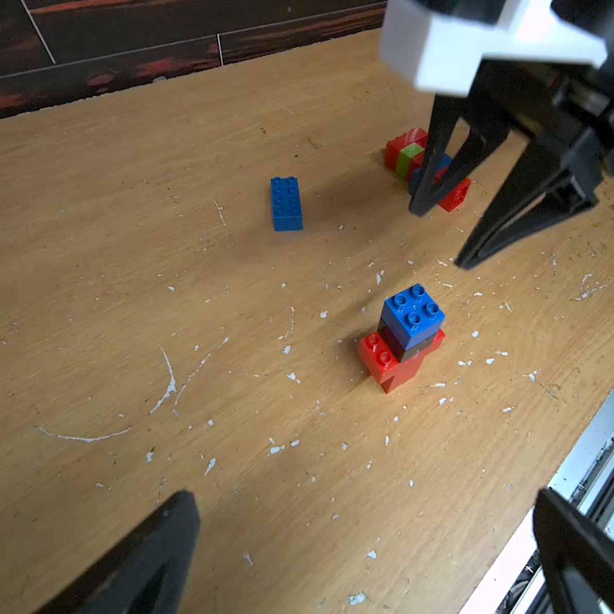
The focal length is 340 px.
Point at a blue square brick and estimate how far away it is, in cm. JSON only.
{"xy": [413, 312], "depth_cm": 23.4}
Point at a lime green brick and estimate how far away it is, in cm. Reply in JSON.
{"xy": [408, 156], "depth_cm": 44.2}
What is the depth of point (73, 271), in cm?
33.1
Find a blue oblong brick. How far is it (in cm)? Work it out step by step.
Pixel: (286, 204)
Opposite edges: (284, 177), (288, 231)
Size in pixels = sqrt((288 - 284)^2 + (231 - 177)^2) = 54 px
Actual size: about 6.5 cm
Depth = focal length * actual size / size in pixels = 340 * 6.5 / 54 = 40.9 cm
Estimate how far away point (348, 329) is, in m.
0.33
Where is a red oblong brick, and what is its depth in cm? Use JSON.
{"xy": [385, 366], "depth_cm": 25.7}
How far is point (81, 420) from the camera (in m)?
0.26
